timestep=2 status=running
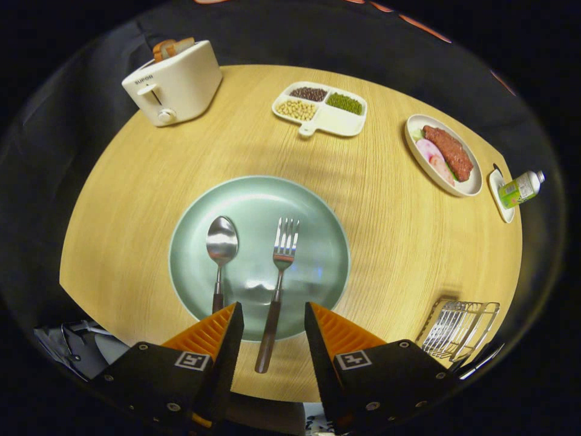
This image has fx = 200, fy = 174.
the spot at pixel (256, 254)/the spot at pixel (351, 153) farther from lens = spot at pixel (351, 153)
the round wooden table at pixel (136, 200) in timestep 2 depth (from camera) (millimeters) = 267
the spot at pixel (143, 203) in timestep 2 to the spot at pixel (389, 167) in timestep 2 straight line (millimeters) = 414
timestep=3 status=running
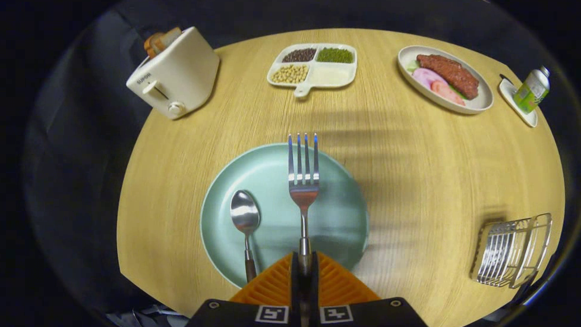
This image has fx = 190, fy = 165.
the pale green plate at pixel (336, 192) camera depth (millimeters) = 230
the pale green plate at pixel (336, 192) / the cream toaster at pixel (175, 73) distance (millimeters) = 370
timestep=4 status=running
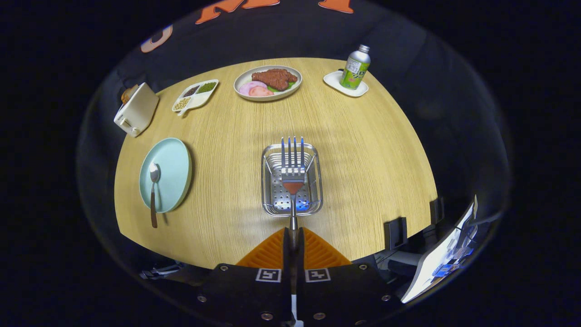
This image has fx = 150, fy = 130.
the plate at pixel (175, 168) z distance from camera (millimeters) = 287
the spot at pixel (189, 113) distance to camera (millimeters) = 360
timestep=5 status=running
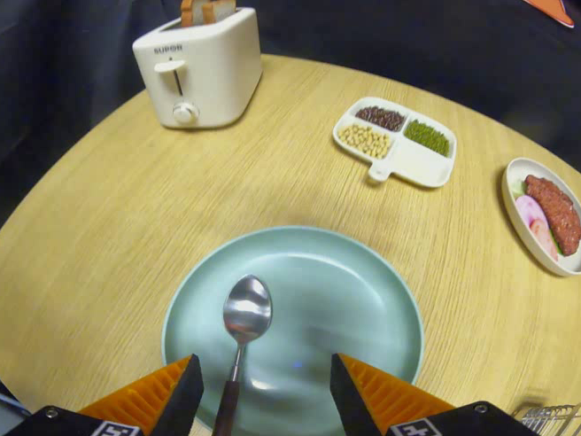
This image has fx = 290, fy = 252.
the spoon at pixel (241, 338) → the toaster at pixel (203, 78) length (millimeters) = 336
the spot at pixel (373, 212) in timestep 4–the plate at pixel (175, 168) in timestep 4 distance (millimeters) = 477
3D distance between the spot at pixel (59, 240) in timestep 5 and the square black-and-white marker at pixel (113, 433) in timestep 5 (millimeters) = 339
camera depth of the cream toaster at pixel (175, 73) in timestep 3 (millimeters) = 283
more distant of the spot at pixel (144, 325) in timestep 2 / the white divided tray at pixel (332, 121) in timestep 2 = white divided tray at pixel (332, 121) in timestep 2
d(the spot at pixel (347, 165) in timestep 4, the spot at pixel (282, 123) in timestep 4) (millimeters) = 179
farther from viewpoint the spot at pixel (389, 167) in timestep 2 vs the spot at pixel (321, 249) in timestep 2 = spot at pixel (389, 167) in timestep 2
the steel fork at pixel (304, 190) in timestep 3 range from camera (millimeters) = 158
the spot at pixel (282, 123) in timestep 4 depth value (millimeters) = 331
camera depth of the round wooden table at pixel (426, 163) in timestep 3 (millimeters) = 223
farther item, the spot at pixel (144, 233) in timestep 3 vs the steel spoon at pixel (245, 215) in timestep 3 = spot at pixel (144, 233) in timestep 3
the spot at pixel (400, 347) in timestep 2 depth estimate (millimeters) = 65
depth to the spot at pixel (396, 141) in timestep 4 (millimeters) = 316
